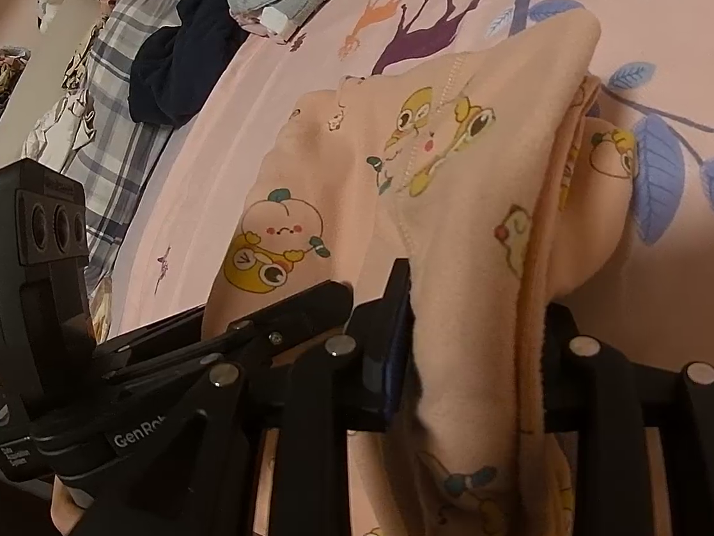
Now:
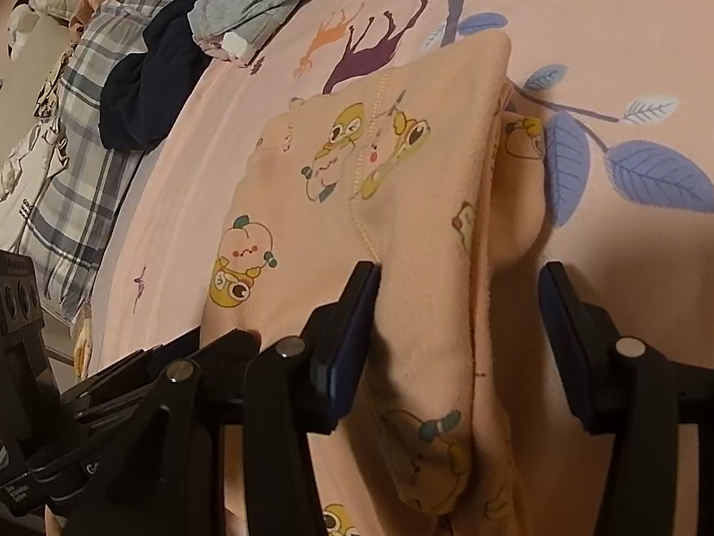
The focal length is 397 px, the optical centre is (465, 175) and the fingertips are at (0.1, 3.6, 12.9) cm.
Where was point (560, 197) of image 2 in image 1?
[652, 211]
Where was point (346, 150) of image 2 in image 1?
[409, 138]
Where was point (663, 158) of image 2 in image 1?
out of view
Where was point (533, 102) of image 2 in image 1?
[619, 102]
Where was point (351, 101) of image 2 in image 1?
[419, 85]
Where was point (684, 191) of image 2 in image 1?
out of view
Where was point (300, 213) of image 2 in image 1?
[358, 202]
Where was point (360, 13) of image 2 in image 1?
out of view
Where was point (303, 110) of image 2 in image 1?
[357, 91]
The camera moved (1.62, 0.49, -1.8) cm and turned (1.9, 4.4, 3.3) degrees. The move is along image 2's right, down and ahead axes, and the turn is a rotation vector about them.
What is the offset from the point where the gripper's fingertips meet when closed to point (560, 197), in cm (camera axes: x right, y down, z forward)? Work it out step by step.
Same point in image 1: (652, 211)
Lens distortion: too large to triangulate
Estimated depth ~ 13.4 cm
Right of the camera = (x - centre x) * depth / focal length = (560 - 465) * 13.4 / 397 = 3.2 cm
Down from the camera = (y - centre y) * depth / focal length = (197 - 175) * 13.4 / 397 = 0.7 cm
Offset = (right, down, depth) - fingertips = (3.2, 0.7, 13.4) - (0.1, 3.6, 12.9) = (3.1, -2.9, 0.5) cm
Between the fingers? no
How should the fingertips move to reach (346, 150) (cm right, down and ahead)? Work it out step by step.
Same point in image 1: (409, 138)
Lens distortion: too large to triangulate
Estimated depth ~ 15.1 cm
Right of the camera ~ -4.7 cm
Down from the camera ~ -1.0 cm
Offset = (right, down, depth) - fingertips = (-4.7, -1.0, 15.1) - (0.1, 3.6, 12.9) = (-4.8, -4.6, 2.2) cm
Between the fingers? no
